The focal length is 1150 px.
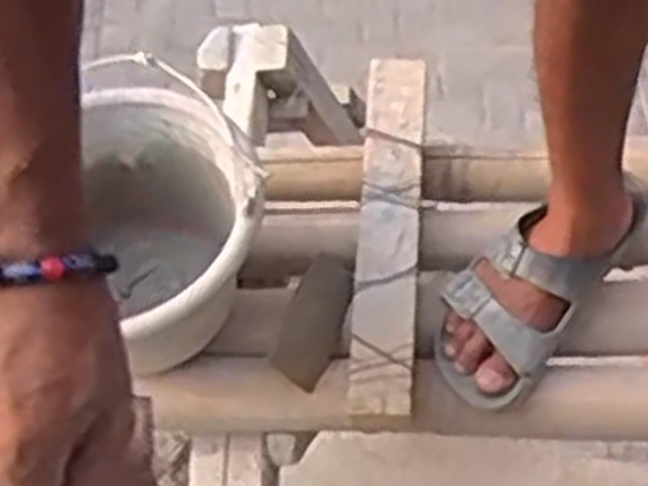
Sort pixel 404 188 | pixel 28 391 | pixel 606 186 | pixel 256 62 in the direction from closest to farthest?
pixel 28 391 < pixel 606 186 < pixel 404 188 < pixel 256 62

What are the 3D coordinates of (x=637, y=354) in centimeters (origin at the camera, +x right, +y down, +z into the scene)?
(27.9, 10.0, 101.6)

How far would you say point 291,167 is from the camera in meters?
1.139

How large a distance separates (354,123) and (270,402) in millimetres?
523

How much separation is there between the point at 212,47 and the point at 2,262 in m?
0.866

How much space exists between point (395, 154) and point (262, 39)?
268mm

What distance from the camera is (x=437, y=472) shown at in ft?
8.144

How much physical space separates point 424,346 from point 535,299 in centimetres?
10.8

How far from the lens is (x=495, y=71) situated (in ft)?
9.381

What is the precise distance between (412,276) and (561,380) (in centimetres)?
15.9

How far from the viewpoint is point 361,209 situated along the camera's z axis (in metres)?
1.075

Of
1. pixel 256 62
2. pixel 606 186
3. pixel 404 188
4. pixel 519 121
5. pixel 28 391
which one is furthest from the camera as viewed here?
pixel 519 121

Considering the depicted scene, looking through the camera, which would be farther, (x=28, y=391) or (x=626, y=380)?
(x=626, y=380)

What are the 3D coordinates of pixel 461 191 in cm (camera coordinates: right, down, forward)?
(13.5, -5.1, 112.3)

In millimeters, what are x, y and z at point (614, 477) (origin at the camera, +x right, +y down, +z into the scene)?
(598, 481, 2364)

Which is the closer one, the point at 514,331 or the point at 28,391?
the point at 28,391

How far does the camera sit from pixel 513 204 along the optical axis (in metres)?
1.097

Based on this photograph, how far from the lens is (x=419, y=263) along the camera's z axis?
105.6 centimetres

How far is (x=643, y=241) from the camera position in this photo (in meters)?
1.051

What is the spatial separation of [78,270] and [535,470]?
2.126 m

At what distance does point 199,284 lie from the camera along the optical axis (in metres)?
0.907

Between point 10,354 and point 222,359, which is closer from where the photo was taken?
point 10,354

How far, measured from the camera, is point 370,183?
1070mm
